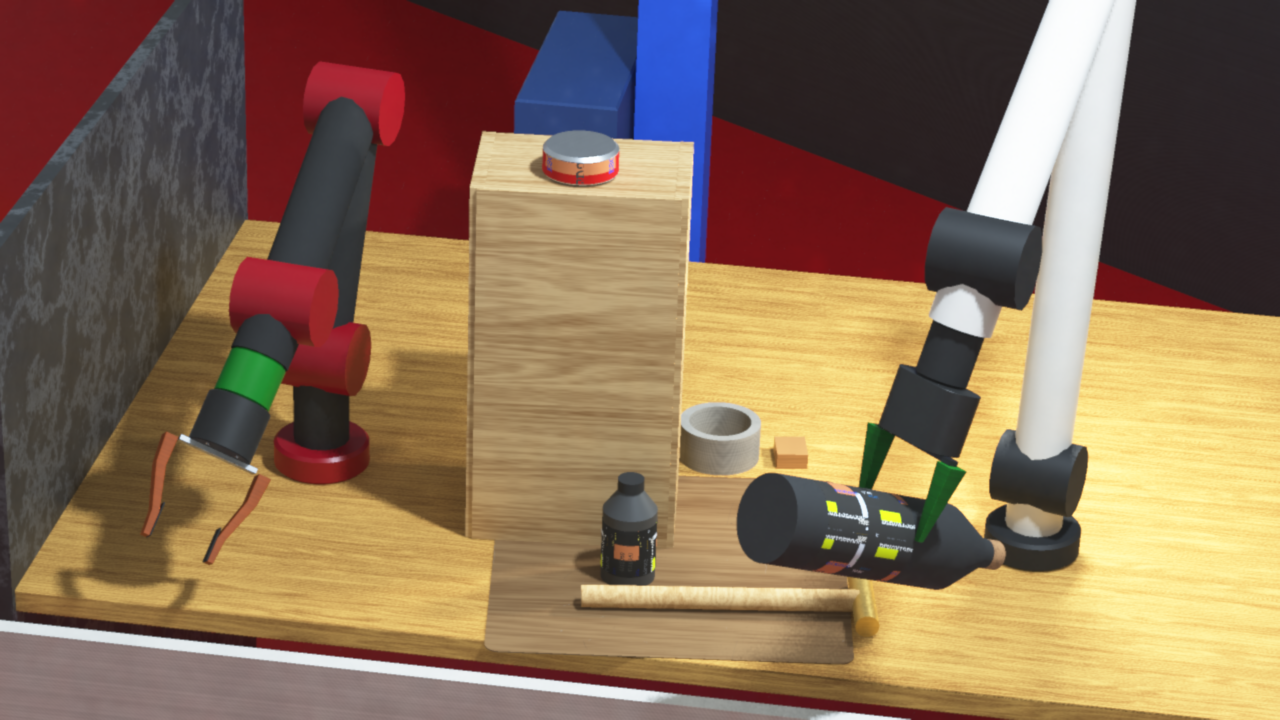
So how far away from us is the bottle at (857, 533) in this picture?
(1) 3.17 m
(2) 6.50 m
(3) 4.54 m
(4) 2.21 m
1

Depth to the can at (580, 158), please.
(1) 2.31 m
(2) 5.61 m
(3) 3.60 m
3

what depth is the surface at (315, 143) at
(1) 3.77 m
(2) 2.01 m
1

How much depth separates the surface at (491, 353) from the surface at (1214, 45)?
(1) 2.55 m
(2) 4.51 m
1

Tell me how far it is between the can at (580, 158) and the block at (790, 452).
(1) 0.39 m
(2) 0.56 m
2

